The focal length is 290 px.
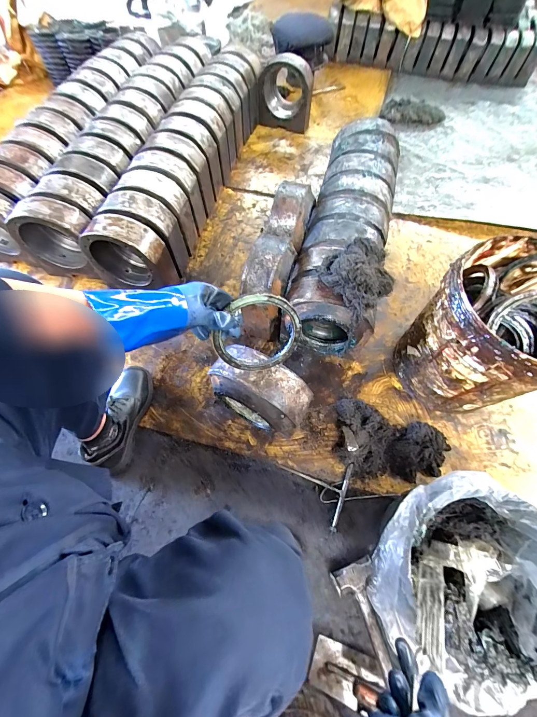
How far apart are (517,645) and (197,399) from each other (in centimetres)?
79.5

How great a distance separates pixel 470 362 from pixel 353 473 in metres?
0.368

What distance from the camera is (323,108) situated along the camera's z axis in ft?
4.793

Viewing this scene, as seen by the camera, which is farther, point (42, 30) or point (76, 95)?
point (42, 30)

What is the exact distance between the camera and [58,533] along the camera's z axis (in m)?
0.241

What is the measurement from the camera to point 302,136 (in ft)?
4.405

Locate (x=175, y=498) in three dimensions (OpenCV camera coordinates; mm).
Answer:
(-226, 342, 706)

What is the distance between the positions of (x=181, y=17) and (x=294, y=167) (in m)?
1.161

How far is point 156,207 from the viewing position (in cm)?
83.1

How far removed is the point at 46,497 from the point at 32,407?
31.2cm

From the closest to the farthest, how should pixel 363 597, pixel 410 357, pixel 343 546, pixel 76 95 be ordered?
pixel 363 597, pixel 343 546, pixel 410 357, pixel 76 95

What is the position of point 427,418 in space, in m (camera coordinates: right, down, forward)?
(0.430, 0.163, 0.781)

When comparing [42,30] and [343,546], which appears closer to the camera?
[343,546]

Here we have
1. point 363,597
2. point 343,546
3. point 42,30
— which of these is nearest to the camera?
point 363,597

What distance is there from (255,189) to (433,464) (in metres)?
1.167

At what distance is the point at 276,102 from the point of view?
4.257 ft

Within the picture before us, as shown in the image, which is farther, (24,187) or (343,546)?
(24,187)

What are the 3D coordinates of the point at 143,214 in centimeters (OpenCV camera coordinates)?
(-34.6, -40.0, 80.2)

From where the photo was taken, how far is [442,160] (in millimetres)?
1251

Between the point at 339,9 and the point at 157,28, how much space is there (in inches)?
40.63

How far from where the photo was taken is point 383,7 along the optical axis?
1.423 m

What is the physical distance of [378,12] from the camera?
1.462 m

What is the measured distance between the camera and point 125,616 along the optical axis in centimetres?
24.3
